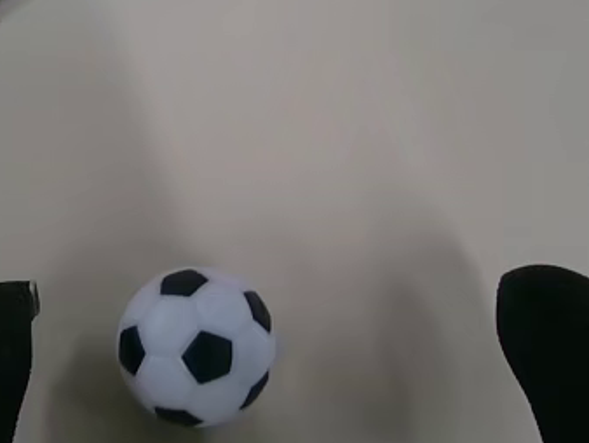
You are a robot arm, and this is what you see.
What gripper opening do I need for the ball?
(A) 2.3cm
(B) 1.2cm

(A)

Please report the distance between the lens and the ball.
(A) 9.6cm
(B) 5.8cm
(C) 3.5cm
(D) 15.8cm

(A)

